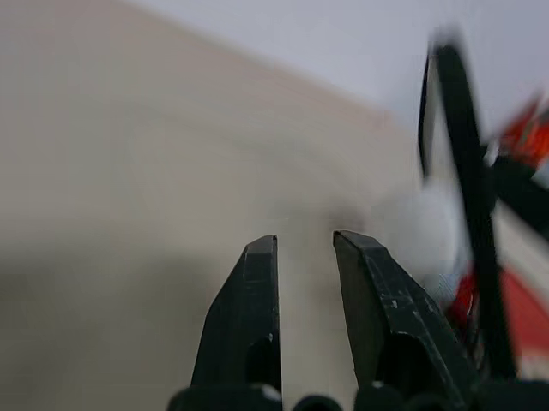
<question>Camera distance of the point at (344, 288), in mm?</question>
<answer>Maybe 89 mm.</answer>
<question>I need to know which is nearer the camera, the point at (405, 297) or the point at (260, 241).</question>
<answer>The point at (405, 297).</answer>
<question>Check whether the distance from the camera to the point at (259, 301) is below 100 mm.</question>
<answer>Yes.</answer>
<question>Looking at this photo, what's the depth of the point at (435, 311), in mm?</question>
<answer>65 mm.</answer>
